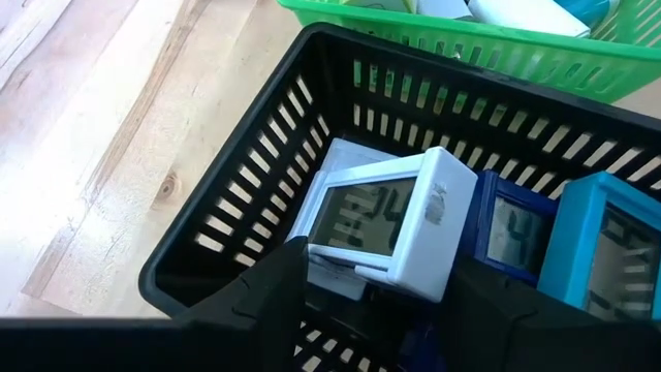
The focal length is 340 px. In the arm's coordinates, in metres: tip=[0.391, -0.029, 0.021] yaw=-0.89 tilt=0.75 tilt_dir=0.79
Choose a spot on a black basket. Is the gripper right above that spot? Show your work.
Black basket: pixel (356, 88)
Where the gripper would land: (364, 247)
Offset right in the picture ≈ -0.001 m
Offset up in the picture ≈ 0.069 m
Picture right, in the arm's axes = (cos(yaw), sin(yaw)) = (cos(-0.89), sin(-0.89)) = (0.629, -0.777)
Picture up, in the arm's axes = (-sin(yaw), cos(yaw)) = (0.777, 0.629)
Move = offset right * picture right + offset up * picture up = -0.001 * (0.629, -0.777) + 0.069 * (0.777, 0.629) = (0.053, 0.044) m
Goal = tip + move = (0.391, -0.029) + (0.053, 0.044) = (0.444, 0.015) m
Length of the move = sqrt(0.053^2 + 0.044^2) = 0.069 m
Lined up (within 0.02 m)? 0.069 >= 0.02, so no
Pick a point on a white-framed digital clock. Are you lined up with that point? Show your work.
White-framed digital clock: pixel (382, 218)
Where the gripper would land: (364, 247)
Offset right in the picture ≈ 0.006 m
Offset up in the picture ≈ 0.004 m
Picture right, in the arm's axes = (cos(yaw), sin(yaw)) = (cos(-0.89), sin(-0.89)) = (0.629, -0.777)
Picture up, in the arm's axes = (-sin(yaw), cos(yaw)) = (0.777, 0.629)
Move = offset right * picture right + offset up * picture up = 0.006 * (0.629, -0.777) + 0.004 * (0.777, 0.629) = (0.007, -0.002) m
Goal = tip + move = (0.391, -0.029) + (0.007, -0.002) = (0.398, -0.031) m
Length of the move = sqrt(0.007^2 + (-0.002)^2) = 0.007 m
Lined up (within 0.02 m)? 0.007 < 0.02, so yes
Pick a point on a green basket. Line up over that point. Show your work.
Green basket: pixel (597, 68)
Where the gripper would land: (364, 247)
Offset right in the picture ≈ 0.087 m
Offset up in the picture ≈ 0.062 m
Picture right, in the arm's axes = (cos(yaw), sin(yaw)) = (cos(-0.89), sin(-0.89)) = (0.629, -0.777)
Picture up, in the arm's axes = (-sin(yaw), cos(yaw)) = (0.777, 0.629)
Move = offset right * picture right + offset up * picture up = 0.087 * (0.629, -0.777) + 0.062 * (0.777, 0.629) = (0.103, -0.029) m
Goal = tip + move = (0.391, -0.029) + (0.103, -0.029) = (0.494, -0.058) m
Length of the move = sqrt(0.103^2 + (-0.029)^2) = 0.107 m
Lined up already (within 0.02 m)? 0.107 >= 0.02, so no
